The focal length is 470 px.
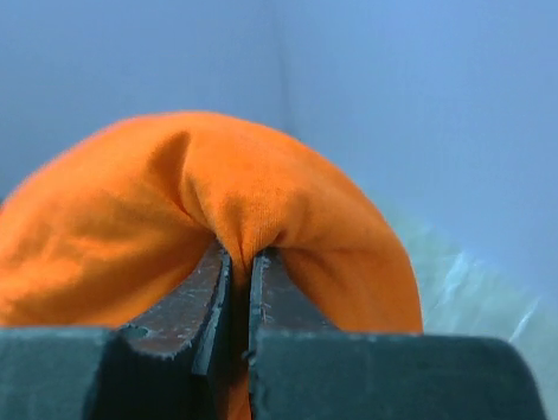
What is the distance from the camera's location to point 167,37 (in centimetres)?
76.9

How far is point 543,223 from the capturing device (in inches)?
24.03

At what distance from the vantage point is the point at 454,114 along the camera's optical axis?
2.081 ft

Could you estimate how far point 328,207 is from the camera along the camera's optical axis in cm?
13.2

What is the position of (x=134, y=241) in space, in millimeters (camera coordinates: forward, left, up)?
(132, 41, -9)

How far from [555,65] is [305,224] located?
1.590 feet

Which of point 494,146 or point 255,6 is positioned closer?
point 494,146

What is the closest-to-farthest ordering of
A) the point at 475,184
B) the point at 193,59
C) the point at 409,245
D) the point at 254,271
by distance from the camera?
the point at 254,271
the point at 475,184
the point at 409,245
the point at 193,59

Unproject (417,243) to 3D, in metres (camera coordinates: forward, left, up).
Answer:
(0.759, -0.222, -0.054)

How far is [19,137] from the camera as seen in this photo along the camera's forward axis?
2.310ft

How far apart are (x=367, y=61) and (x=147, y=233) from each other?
661 mm

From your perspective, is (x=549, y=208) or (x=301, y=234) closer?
(x=301, y=234)

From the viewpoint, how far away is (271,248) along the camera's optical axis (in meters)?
0.130

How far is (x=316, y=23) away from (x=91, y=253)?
732 mm

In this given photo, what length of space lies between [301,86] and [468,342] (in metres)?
0.923

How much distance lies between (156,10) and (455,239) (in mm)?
608

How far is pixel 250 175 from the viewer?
126mm

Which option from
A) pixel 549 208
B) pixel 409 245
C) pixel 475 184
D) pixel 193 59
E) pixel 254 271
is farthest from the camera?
pixel 193 59

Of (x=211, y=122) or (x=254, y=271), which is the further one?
(x=211, y=122)

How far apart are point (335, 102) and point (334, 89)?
0.029 meters

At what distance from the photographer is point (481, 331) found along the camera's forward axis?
0.635 meters

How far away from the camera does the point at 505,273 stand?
2.270 feet

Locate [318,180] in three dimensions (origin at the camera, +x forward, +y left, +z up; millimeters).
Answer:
(138, -11, 9)
